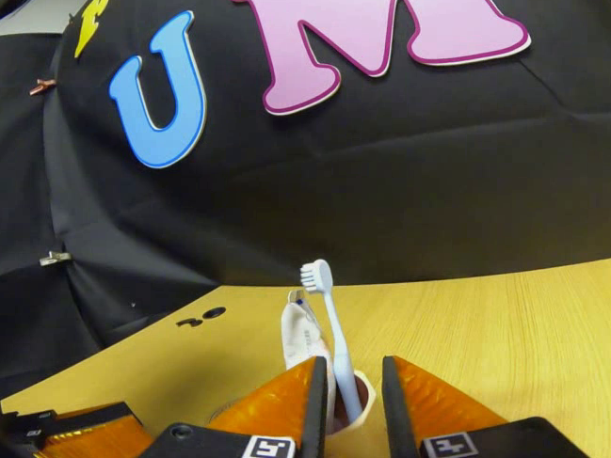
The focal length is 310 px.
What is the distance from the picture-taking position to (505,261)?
0.343m

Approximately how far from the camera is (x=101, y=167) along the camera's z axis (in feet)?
2.267

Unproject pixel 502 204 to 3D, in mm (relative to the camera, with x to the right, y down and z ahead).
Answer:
(235, -33, 308)

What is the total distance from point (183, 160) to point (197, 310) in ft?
1.202

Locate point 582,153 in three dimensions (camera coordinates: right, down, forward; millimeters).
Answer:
(308, -98, 224)

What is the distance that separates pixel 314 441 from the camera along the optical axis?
0.072 m

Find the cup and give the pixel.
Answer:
(360,432)

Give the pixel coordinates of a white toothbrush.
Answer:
(332, 328)

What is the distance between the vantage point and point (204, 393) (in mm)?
304

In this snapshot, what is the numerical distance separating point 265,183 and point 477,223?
31.6cm

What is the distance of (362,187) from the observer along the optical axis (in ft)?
1.282

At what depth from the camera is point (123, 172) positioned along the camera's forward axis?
64.1cm

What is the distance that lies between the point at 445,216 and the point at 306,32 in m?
0.330

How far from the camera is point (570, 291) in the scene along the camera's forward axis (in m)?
0.242

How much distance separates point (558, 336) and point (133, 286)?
0.935 m

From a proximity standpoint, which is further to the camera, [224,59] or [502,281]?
[224,59]

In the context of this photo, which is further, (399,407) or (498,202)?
(498,202)

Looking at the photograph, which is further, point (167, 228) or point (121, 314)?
point (121, 314)

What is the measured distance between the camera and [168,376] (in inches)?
14.29
